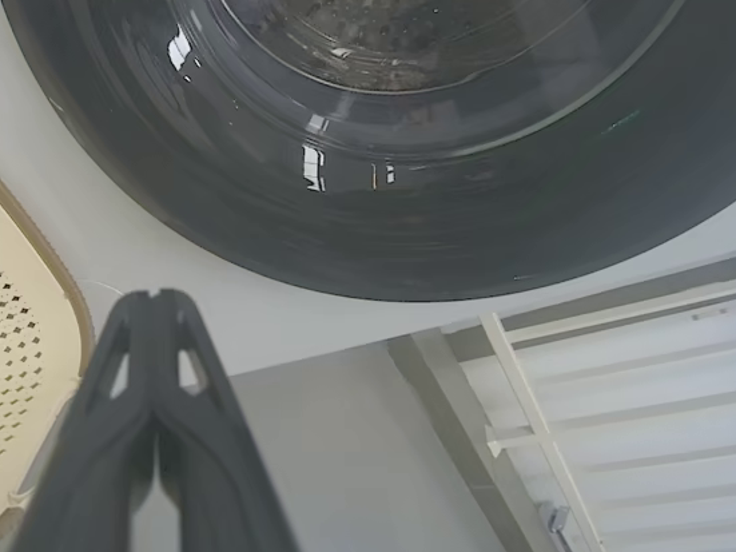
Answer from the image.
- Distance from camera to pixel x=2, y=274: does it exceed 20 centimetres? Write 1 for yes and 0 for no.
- 1
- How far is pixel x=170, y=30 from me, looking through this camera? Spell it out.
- thirty-eight centimetres
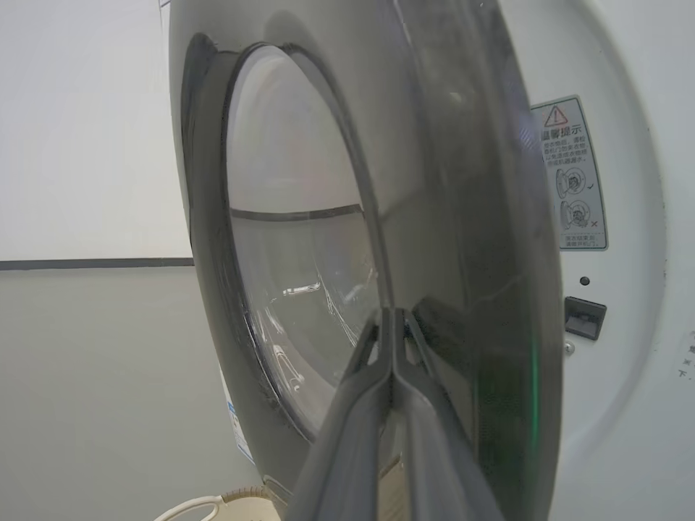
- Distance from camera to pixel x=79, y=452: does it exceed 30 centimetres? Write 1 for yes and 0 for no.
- 1
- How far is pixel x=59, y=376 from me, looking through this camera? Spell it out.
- eighty-five centimetres
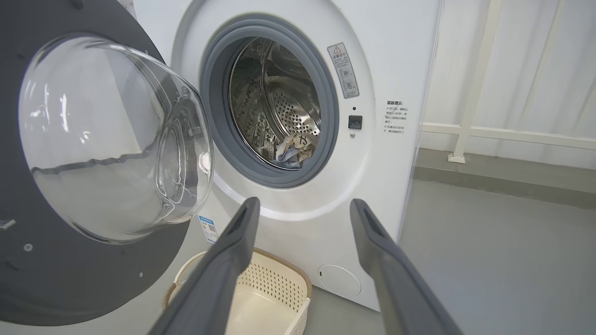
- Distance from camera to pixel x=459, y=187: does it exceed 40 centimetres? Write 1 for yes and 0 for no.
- 1
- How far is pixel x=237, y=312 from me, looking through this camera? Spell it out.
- fifty-four centimetres
